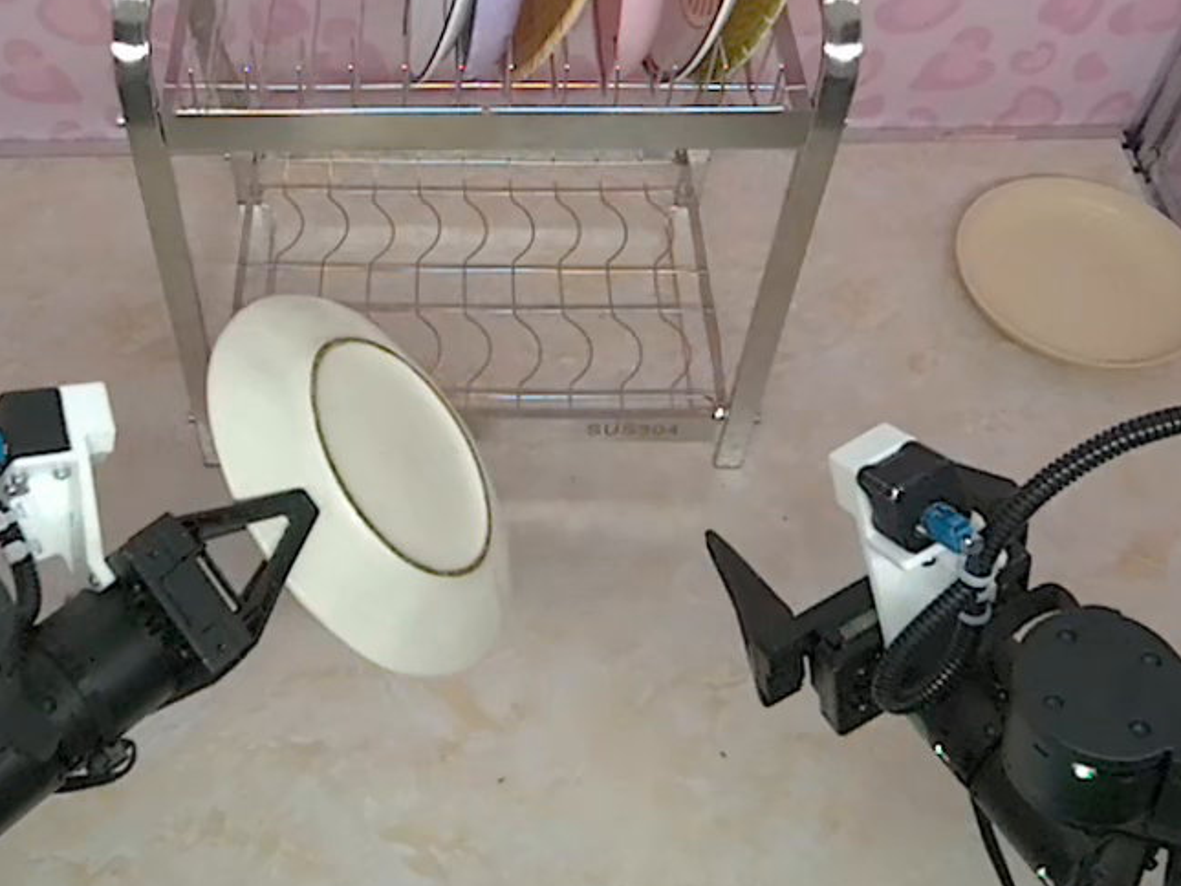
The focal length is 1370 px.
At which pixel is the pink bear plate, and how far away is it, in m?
(625, 41), 0.744 m
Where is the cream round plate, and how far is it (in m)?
(1088, 275), 1.165 m
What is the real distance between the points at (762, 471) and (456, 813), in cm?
33.8
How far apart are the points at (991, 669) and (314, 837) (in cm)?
46.8
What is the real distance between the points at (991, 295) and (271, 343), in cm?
66.7
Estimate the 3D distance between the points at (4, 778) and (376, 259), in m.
0.626
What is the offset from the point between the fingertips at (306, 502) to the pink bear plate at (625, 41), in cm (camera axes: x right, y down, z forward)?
16.3, -23.1, 11.1
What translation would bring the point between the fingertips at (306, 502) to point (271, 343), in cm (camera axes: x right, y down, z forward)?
-2.3, -7.0, 5.9
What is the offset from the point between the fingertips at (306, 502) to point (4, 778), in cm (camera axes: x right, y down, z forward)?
-10.1, 8.1, -12.4
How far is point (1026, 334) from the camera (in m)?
1.065
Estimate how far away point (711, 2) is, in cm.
72.4
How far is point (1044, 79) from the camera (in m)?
1.214
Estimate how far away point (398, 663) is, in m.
0.641
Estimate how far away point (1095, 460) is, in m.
0.497
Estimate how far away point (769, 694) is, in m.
0.604
